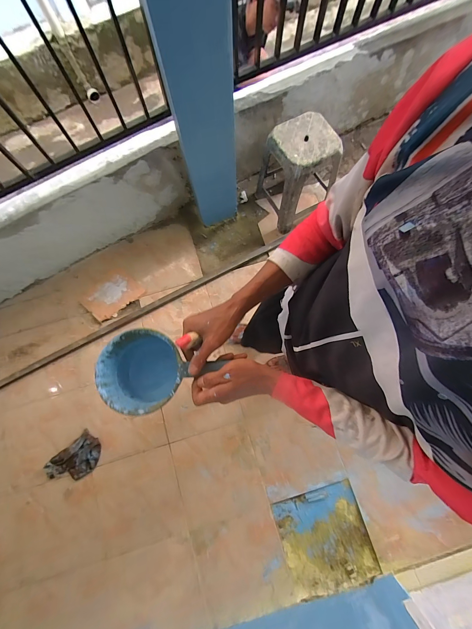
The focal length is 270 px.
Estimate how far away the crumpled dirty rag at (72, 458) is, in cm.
134.2
